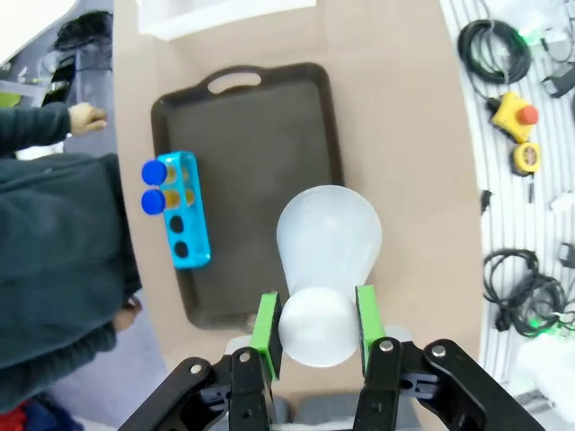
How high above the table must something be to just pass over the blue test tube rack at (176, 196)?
Approx. 4.7 in
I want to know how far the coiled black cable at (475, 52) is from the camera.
Approx. 20.7 in
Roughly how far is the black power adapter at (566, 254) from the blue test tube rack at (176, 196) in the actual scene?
Approx. 31.1 in
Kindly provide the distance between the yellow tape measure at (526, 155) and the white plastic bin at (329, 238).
Approx. 22.3 in
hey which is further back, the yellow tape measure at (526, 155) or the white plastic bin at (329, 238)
The yellow tape measure
